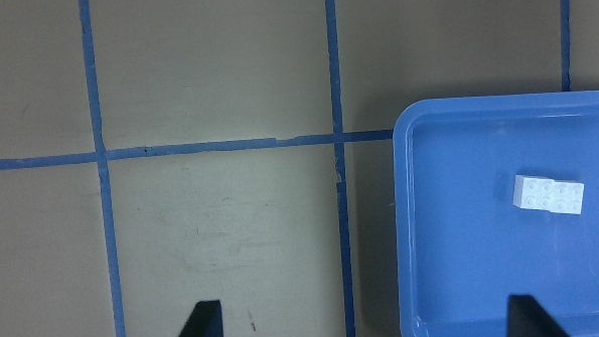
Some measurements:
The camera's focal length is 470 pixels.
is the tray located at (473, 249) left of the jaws no
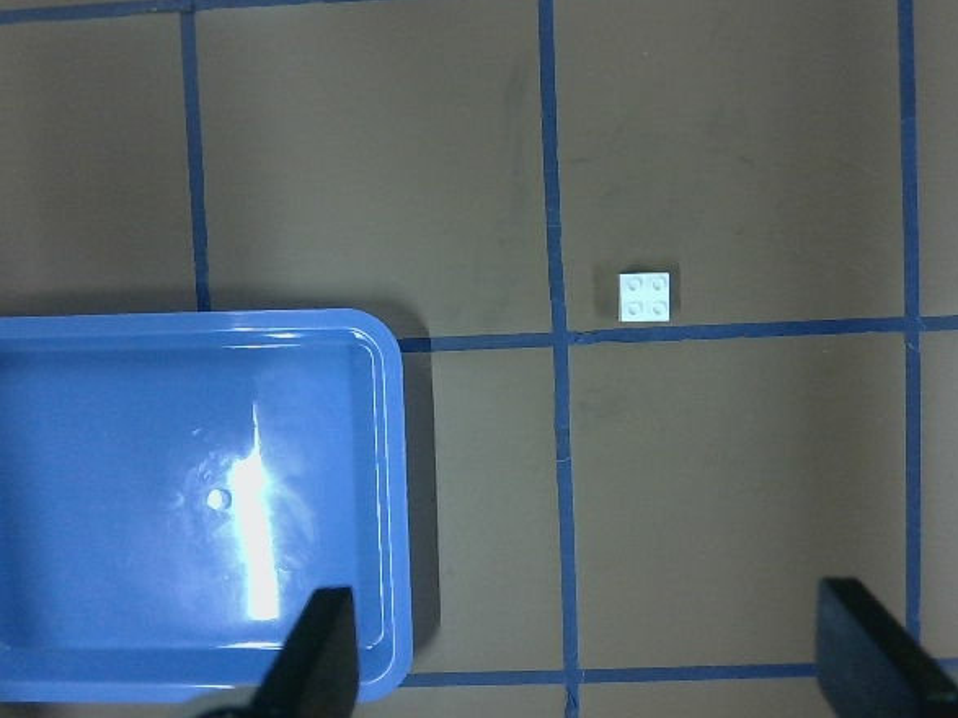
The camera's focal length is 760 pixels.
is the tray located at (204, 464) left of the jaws yes
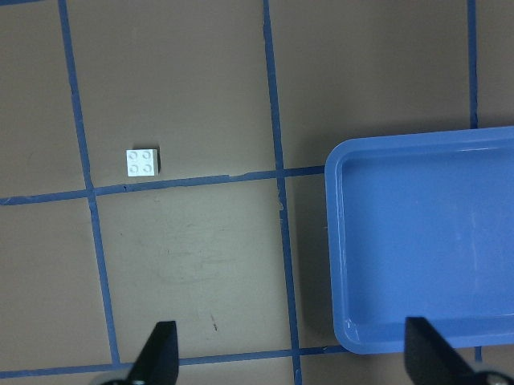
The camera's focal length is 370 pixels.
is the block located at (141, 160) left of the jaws yes
